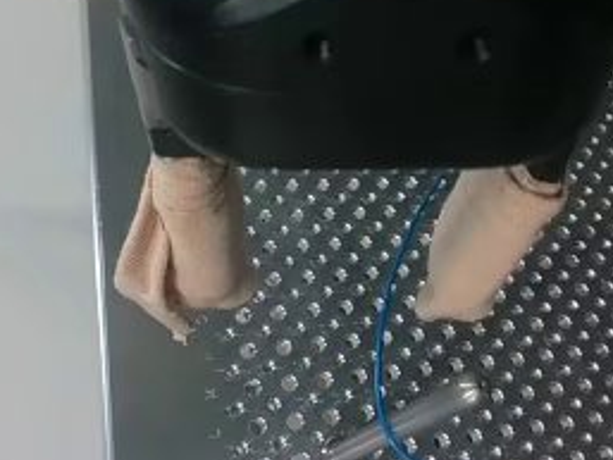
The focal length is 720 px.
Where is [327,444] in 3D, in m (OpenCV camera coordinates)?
(0.011, 0.112, 0.377)

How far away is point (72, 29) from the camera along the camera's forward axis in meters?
0.466

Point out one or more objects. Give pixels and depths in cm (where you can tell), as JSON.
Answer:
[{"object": "slim steel post", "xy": [406, 418], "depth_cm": 28.2}, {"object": "thin blue cable", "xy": [380, 370]}]

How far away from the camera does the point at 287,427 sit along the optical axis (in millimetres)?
377

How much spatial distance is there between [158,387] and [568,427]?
0.238 meters

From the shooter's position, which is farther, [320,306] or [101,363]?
[320,306]

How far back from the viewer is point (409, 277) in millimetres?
433

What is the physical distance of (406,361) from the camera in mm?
410

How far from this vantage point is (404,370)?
0.407 meters

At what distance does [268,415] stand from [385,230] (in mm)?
136

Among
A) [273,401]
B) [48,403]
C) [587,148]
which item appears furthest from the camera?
[587,148]

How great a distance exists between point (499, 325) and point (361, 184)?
11.9cm

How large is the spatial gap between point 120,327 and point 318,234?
126 mm

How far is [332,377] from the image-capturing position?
0.395m

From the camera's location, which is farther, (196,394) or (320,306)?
(320,306)

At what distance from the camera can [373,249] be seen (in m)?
0.435

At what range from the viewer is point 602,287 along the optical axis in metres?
0.474

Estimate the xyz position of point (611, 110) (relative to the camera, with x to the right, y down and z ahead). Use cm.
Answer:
(22.5, -8.8, 53.9)
